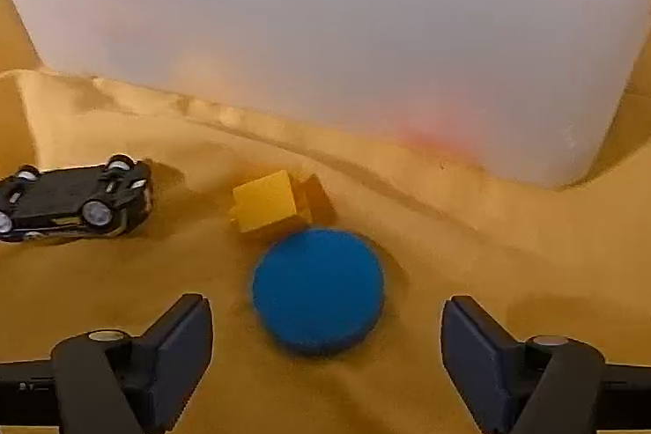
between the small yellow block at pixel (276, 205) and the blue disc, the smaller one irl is the small yellow block.
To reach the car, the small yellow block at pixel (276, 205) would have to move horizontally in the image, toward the left.
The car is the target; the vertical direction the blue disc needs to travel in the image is up.
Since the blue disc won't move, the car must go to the right in the image to meet it.
